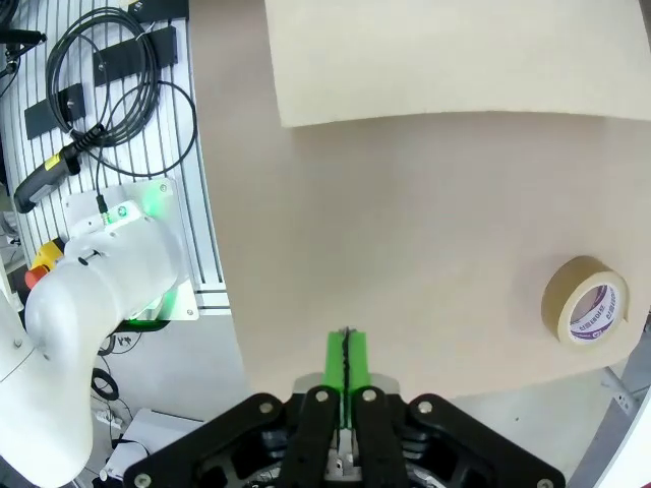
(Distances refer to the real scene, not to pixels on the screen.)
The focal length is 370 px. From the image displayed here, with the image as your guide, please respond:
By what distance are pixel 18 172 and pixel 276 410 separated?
0.745m

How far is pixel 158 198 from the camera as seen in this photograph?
20.48 inches

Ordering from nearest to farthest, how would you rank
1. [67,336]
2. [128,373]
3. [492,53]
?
1. [492,53]
2. [67,336]
3. [128,373]

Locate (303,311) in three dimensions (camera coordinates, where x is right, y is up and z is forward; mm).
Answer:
(-25, -66, 409)

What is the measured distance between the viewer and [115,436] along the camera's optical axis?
1.784m

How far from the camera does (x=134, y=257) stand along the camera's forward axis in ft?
1.470

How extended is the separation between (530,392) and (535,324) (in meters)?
1.502

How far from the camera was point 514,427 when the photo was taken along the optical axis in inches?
64.16

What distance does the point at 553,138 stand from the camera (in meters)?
0.325

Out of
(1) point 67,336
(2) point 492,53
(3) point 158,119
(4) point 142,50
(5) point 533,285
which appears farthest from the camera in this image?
(3) point 158,119

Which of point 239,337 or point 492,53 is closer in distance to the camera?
point 492,53

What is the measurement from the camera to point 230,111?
0.338 m

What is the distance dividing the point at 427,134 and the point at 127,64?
44.8 cm

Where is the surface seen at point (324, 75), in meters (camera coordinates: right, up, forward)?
(-0.001, 0.123, 0.230)

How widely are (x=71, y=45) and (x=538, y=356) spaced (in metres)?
0.871

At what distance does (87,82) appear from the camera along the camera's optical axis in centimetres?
45.9

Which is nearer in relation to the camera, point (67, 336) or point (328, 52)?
point (328, 52)

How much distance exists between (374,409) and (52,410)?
0.323m

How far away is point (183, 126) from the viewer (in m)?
0.489

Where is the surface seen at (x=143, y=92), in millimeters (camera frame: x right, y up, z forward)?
(-271, 241, 457)

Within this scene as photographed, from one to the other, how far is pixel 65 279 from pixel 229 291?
197 mm

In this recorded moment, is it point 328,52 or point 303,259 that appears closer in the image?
point 328,52

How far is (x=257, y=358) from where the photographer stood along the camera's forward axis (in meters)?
0.436
